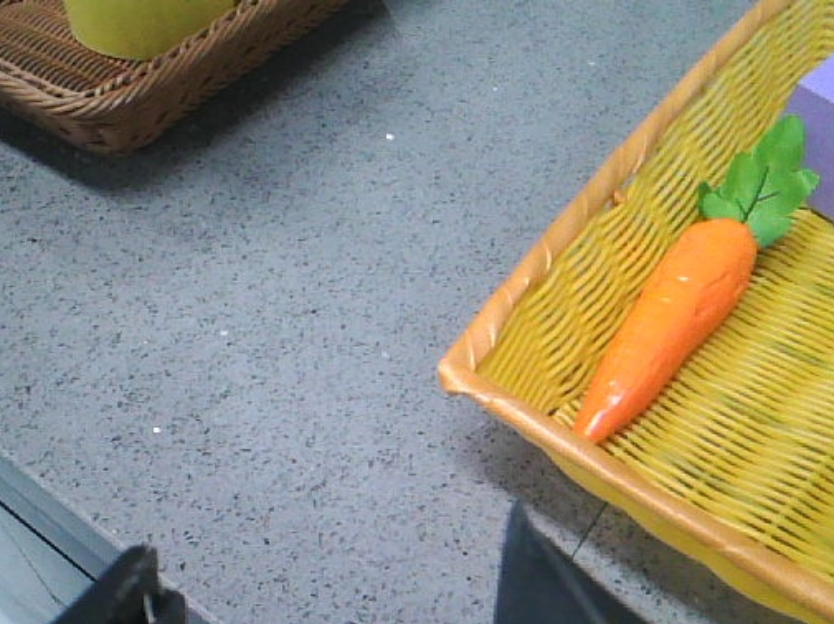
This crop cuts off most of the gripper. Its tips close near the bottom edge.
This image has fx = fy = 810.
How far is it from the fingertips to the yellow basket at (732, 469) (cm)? 28.4
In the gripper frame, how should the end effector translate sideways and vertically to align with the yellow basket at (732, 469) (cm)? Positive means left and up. -16.9, -8.6
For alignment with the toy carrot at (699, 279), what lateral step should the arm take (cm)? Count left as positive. -16.4
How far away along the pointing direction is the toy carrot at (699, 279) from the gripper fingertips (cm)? 25.8
